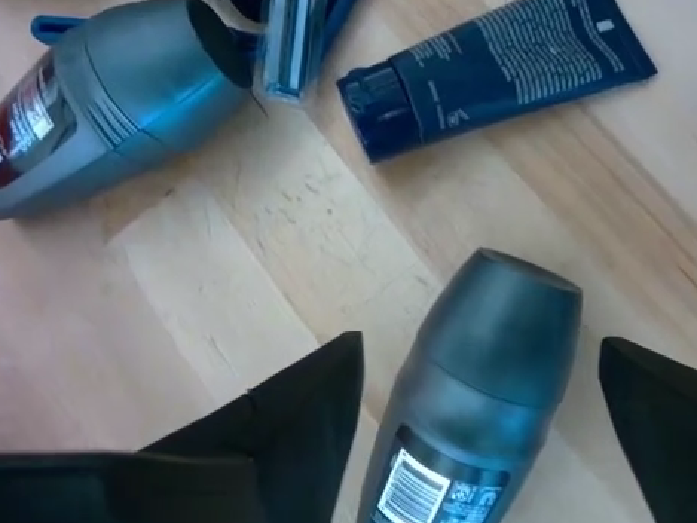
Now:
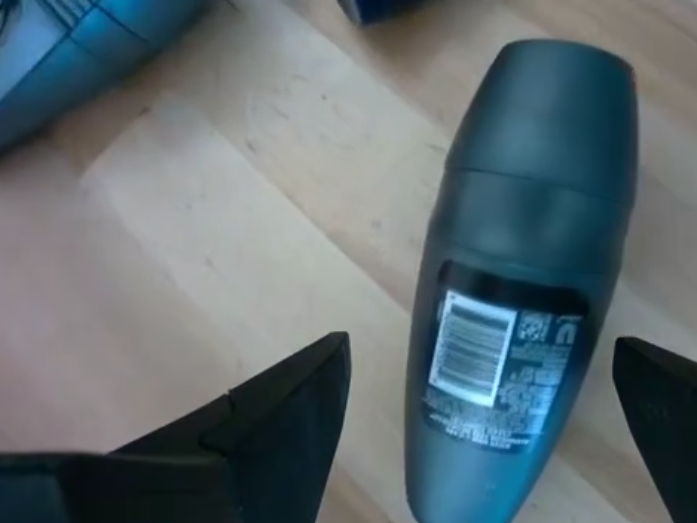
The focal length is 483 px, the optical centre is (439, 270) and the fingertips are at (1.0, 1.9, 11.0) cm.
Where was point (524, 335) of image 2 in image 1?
[455, 496]
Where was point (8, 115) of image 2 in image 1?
[54, 197]
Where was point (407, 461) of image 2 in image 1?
out of view
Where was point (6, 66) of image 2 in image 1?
[58, 162]
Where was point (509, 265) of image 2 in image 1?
[450, 446]
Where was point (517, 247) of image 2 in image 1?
[459, 434]
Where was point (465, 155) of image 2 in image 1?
[429, 344]
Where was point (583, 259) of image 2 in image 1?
[509, 450]
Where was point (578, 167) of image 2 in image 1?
[517, 382]
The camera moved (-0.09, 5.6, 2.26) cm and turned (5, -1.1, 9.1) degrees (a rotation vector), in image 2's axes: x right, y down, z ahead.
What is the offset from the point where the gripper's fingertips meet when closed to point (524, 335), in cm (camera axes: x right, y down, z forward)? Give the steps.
Same point in image 1: (455, 496)
Lens distortion: small
Corrected for the turn = (455, 496) rotated by (-5, 1.1, -9.1) degrees = (506, 543)
Disparity in y = 543 − 335 = 208 px
Pixels from centre = 543 − 270 = 273 px
Depth = (focal length × move down − pixels from centre × move ahead) ÷ disparity = (483 × 5.6 − 273 × 2.26) ÷ 208 = (2704.8 − 616.98) ÷ 208 = 2087.82 ÷ 208 = 10.0 cm
Right of the camera = (x − centre x) × depth ÷ focal length = (524 − 439) × 10.0 ÷ 483 = 1.8 cm
Down from the camera = (y − centre y) × depth ÷ focal length = (335 − 270) × 10.0 ÷ 483 = 1.3 cm
From the fingertips = (right, down, depth) − fingertips = (1.8, 1.3, 10.0) − (1.0, 1.9, 11.0) = (0.8, -0.6, -1.0) cm
Between the fingers? yes
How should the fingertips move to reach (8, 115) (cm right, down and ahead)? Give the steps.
Same point in image 1: (54, 197)
Lens distortion: small
Corrected for the turn = (54, 197) rotated by (-5, 1.1, -9.1) degrees = (67, 300)
Disparity in y = 300 − 115 = 185 px
Pixels from centre = 300 − 270 = 30 px
Depth = (focal length × move down − pixels from centre × move ahead) ÷ disparity = (483 × 5.6 − 30 × 2.26) ÷ 185 = (2704.8 − 67.8) ÷ 185 = 2637 ÷ 185 = 14.3 cm
Right of the camera ≈ -13.0 cm
Down from the camera ≈ -4.6 cm
From the fingertips = (right, down, depth) − fingertips = (-13.0, -4.6, 14.3) − (1.0, 1.9, 11.0) = (-14.0, -6.5, 3.3) cm
Between the fingers? no
